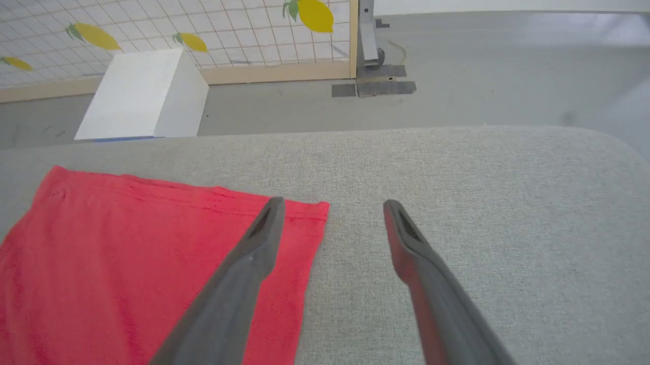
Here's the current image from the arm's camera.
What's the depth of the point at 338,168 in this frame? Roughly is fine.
Approximately 0.25 metres.
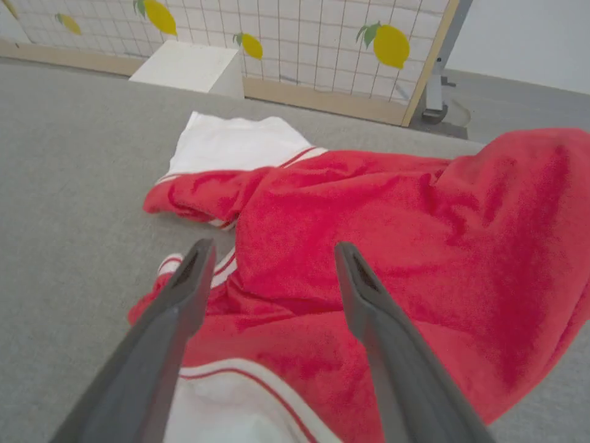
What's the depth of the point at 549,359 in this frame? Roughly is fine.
Approximately 0.17 metres.
